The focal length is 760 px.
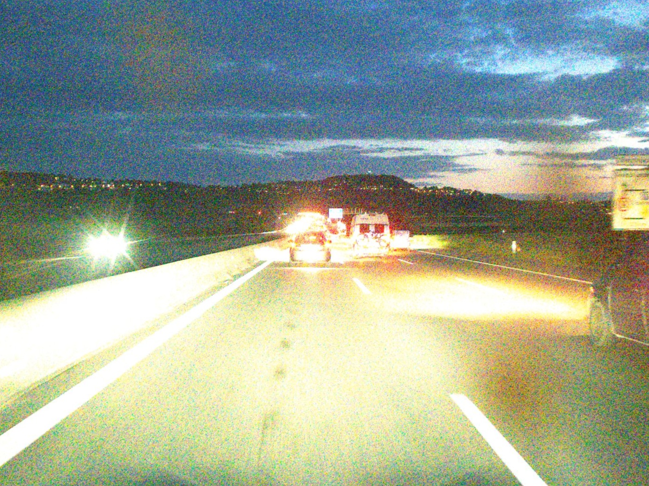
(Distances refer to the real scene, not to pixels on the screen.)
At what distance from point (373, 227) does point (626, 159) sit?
43.1ft

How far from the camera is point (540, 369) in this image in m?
8.50

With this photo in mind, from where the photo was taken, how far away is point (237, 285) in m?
20.7

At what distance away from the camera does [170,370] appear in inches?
322

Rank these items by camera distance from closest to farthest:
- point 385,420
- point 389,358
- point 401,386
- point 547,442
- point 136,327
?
1. point 547,442
2. point 385,420
3. point 401,386
4. point 389,358
5. point 136,327

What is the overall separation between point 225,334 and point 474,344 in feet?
11.6

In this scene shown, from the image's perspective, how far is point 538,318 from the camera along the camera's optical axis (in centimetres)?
1342

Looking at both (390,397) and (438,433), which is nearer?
(438,433)

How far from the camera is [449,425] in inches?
240

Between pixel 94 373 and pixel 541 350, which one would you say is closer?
pixel 94 373

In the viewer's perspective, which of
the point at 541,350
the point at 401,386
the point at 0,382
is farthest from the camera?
the point at 541,350

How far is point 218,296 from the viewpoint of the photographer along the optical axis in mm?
17230

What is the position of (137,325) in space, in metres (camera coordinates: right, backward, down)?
(-2.90, -11.74, 1.23)

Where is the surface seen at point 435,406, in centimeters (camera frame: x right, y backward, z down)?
(97, -668, 136)

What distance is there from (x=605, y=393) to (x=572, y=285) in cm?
1520

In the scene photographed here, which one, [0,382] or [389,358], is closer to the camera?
[0,382]

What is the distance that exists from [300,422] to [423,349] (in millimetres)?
4062

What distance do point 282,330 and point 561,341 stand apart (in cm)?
404

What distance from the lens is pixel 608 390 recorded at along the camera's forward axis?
7.45 m

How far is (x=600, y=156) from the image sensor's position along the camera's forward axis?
34.2 meters

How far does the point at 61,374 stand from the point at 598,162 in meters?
32.1

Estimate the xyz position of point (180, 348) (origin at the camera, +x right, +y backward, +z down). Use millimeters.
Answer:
(-1830, -9606, 1282)

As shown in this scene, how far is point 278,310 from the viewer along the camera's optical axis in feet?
47.2
